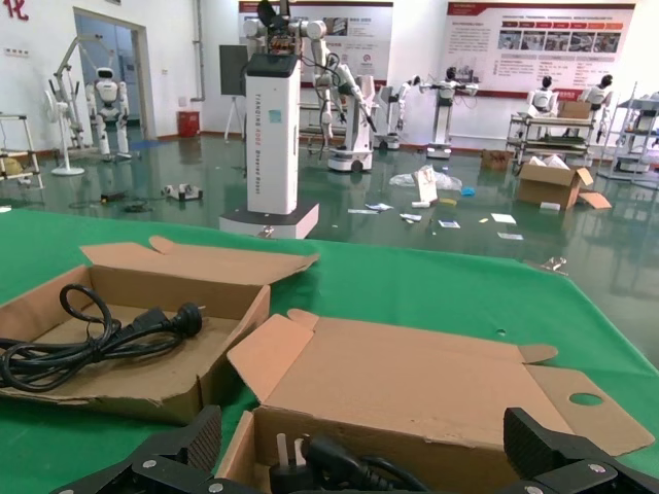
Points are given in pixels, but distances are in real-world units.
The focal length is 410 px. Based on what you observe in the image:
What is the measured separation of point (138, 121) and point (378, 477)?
7.671 meters

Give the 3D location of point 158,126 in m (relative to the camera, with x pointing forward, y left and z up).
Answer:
(6.766, 2.930, 2.083)

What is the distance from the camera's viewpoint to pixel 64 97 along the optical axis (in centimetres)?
517.1

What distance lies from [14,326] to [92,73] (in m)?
6.582

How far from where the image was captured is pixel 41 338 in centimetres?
44.9

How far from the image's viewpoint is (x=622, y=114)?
5.653 meters

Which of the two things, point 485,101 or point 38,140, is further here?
point 485,101

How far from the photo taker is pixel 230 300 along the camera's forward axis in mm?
501

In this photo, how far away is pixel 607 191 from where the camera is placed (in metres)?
5.112

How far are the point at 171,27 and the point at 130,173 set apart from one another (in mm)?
3169

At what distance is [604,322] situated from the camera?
52.8cm

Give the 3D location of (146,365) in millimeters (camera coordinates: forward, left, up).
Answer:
(416, 192, -121)

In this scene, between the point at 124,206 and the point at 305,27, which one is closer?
the point at 305,27

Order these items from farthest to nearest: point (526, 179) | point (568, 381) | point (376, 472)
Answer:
1. point (526, 179)
2. point (568, 381)
3. point (376, 472)

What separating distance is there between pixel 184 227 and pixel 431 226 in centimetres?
300.6

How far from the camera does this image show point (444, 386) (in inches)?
13.87

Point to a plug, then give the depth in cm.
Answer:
(288, 479), 25.8 cm

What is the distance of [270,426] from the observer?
0.295 metres

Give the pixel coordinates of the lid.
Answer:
[411, 377]
